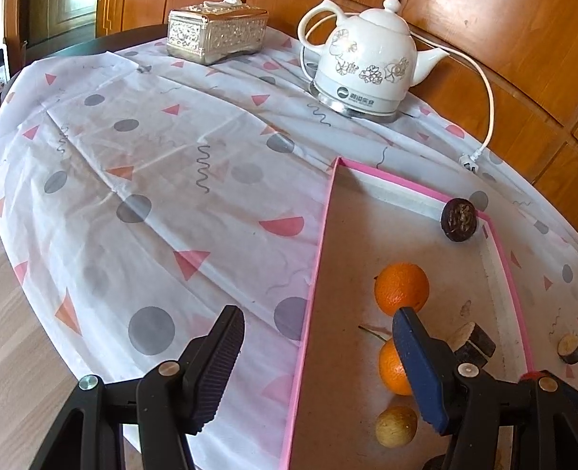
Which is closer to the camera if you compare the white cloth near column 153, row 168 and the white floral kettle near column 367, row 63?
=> white cloth
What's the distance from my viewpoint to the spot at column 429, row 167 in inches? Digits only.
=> 12.9
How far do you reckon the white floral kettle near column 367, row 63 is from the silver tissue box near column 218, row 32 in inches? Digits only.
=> 10.4
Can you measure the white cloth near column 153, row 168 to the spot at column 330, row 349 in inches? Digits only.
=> 8.5
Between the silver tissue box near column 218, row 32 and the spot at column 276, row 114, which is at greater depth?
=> silver tissue box near column 218, row 32
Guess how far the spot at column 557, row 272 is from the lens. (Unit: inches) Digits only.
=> 12.1
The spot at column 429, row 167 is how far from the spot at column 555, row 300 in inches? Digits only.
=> 10.5
